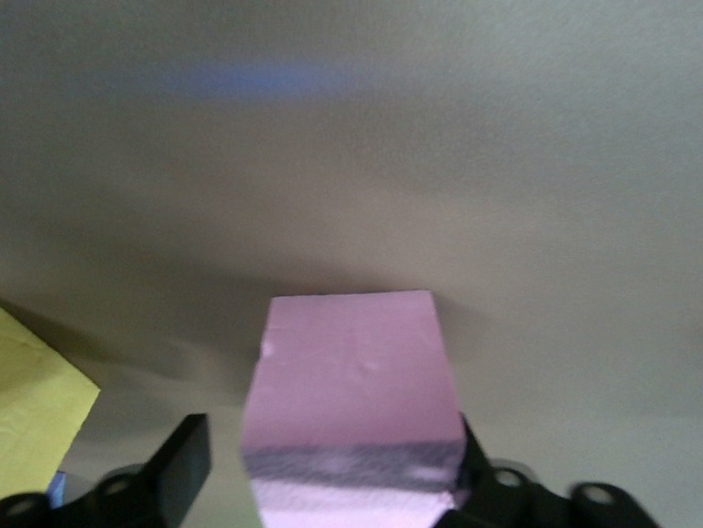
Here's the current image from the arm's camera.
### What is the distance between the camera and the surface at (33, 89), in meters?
0.11 meters

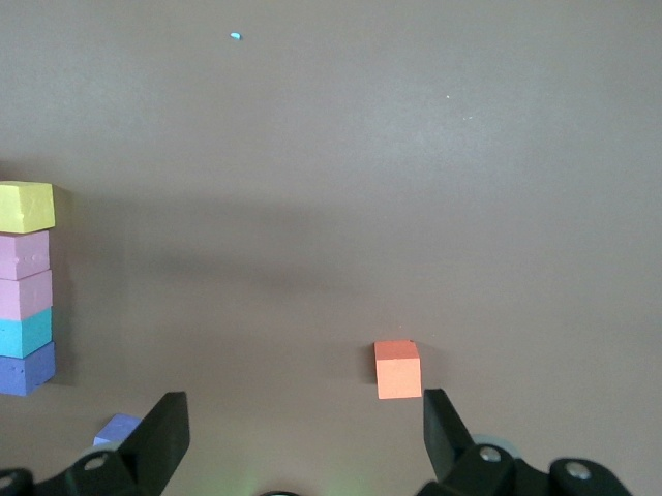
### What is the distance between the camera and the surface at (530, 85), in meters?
0.51 meters

